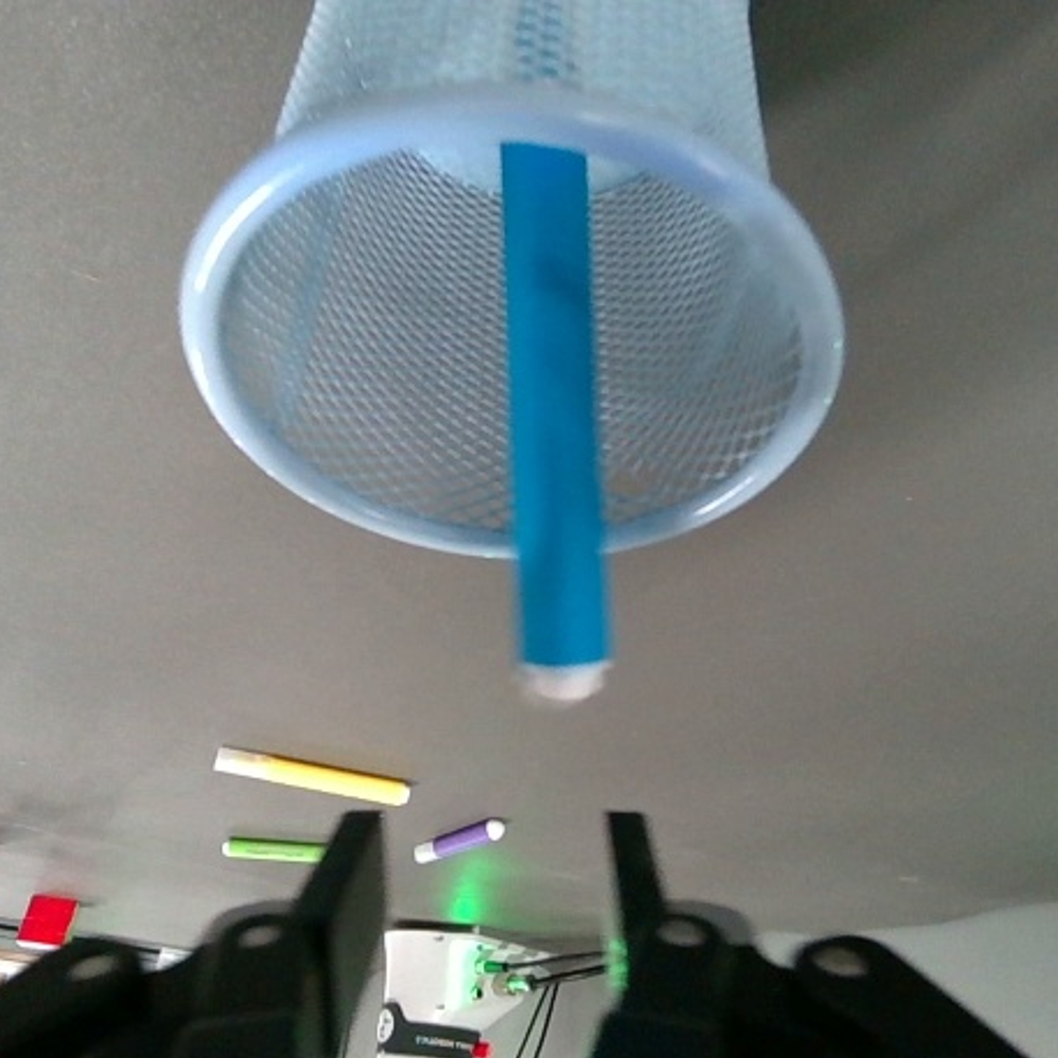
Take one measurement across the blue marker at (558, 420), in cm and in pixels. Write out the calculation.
Actual span ≈ 1.3 cm
Endpoints: (510, 423), (596, 418)
Span in pixels = sqrt((596 - 510)^2 + (423 - 418)^2) = 86 px
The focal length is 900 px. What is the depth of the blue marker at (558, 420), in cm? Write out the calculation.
Distance from the camera = focal length * actual span / span in pixels = 900 * 1.3 / 86 = 13.6 cm
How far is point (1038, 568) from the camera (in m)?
0.332
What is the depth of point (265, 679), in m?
0.484
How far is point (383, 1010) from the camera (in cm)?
112.2
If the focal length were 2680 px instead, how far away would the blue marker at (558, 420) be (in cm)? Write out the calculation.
Distance from the camera = focal length * actual span / span in pixels = 2680 * 1.3 / 86 = 40.5 cm
